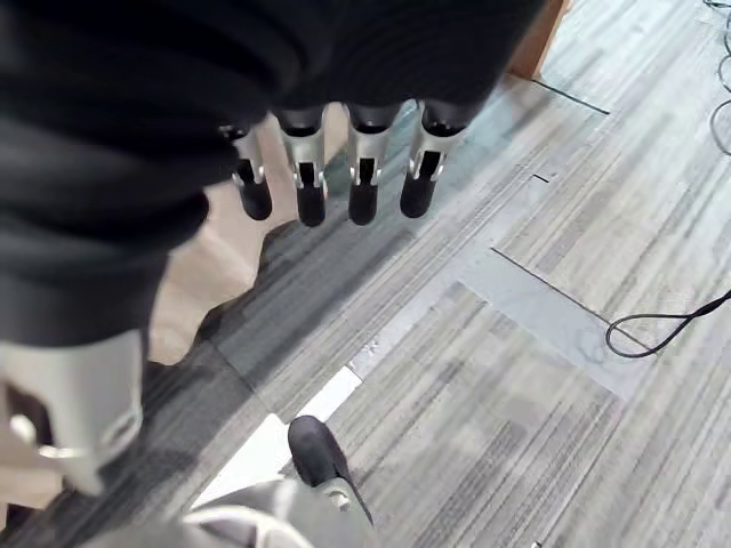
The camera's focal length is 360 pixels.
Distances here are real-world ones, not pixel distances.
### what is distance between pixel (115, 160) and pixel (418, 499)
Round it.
Approximately 58 centimetres.

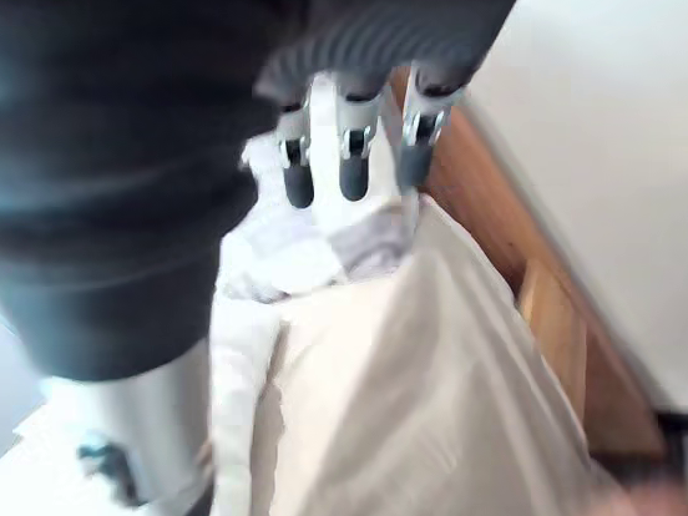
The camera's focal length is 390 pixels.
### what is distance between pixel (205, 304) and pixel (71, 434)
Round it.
Approximately 4 centimetres.

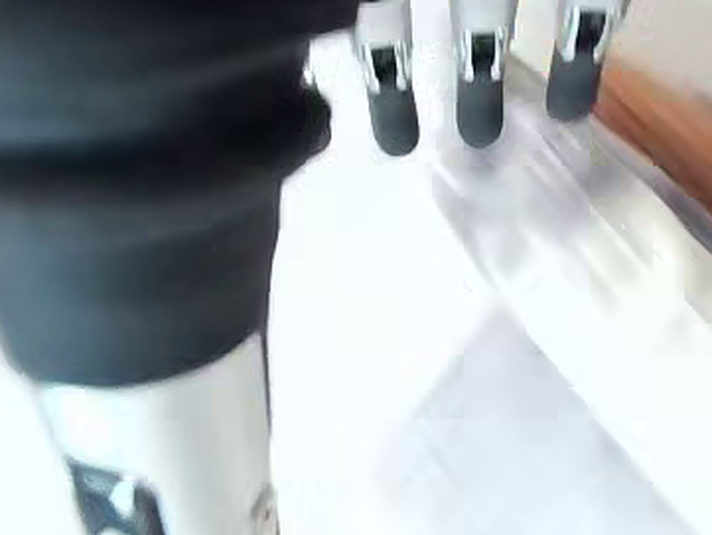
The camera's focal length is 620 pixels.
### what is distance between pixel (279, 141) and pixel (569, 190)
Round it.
Approximately 18 centimetres.

